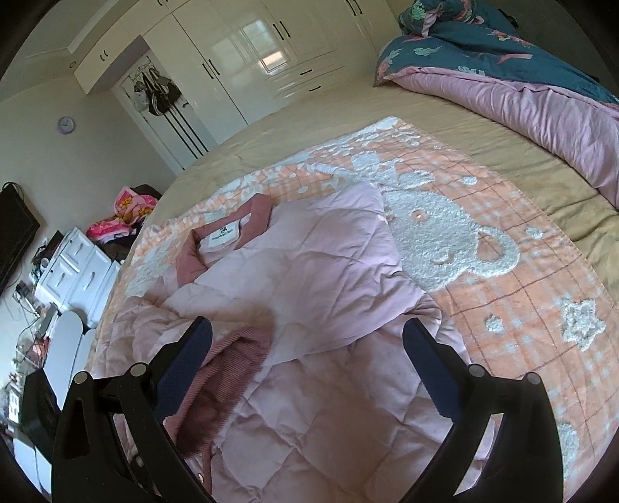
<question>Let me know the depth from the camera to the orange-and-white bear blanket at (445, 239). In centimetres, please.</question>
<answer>about 25.0 centimetres</answer>
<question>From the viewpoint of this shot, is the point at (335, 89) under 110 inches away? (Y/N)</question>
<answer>Y</answer>
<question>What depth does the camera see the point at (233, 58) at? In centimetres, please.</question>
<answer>about 167.3 centimetres</answer>
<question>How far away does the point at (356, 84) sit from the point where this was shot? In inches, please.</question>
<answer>about 43.1 inches</answer>
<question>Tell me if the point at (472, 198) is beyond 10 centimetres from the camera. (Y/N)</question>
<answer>Y</answer>
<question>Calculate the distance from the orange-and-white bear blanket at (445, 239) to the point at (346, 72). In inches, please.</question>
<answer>about 98.2 inches</answer>
